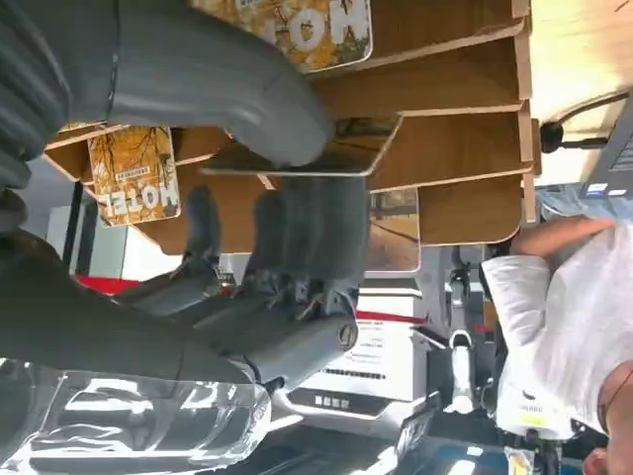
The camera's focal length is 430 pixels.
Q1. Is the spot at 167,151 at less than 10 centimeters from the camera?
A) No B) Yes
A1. A

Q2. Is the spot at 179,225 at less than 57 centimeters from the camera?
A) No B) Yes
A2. B

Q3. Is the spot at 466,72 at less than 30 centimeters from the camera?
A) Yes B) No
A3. A

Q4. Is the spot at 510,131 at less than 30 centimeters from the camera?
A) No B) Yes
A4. B

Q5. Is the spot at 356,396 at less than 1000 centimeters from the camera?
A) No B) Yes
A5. B

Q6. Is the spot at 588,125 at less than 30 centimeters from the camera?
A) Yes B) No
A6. B

